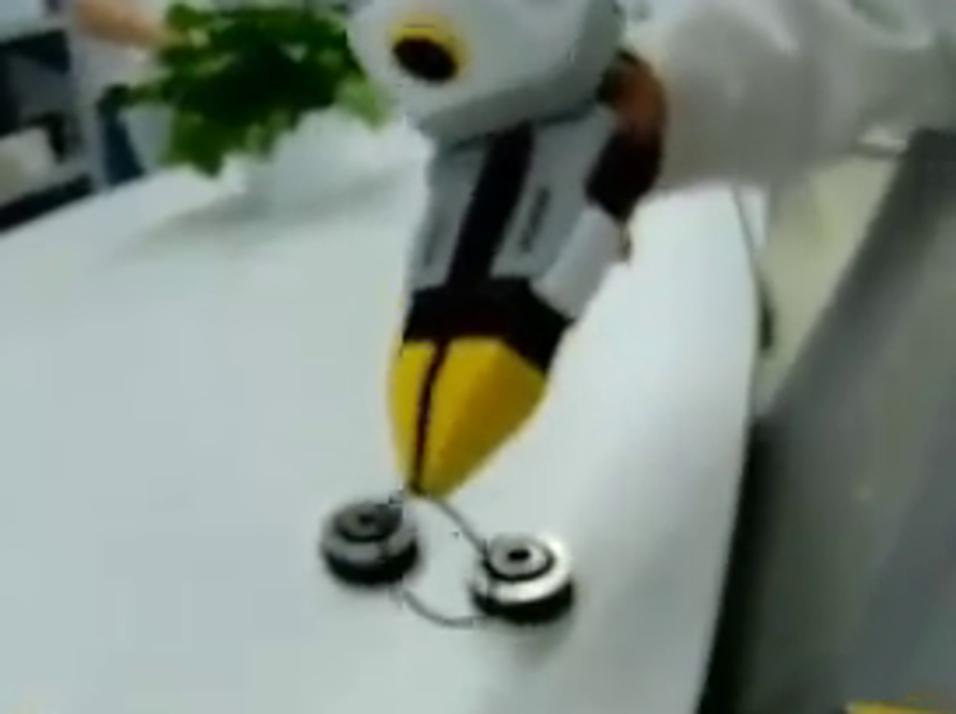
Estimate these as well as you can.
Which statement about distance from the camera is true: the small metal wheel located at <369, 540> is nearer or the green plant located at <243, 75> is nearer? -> The small metal wheel is nearer
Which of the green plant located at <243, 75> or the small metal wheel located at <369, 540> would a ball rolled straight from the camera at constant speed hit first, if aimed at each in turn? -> The small metal wheel
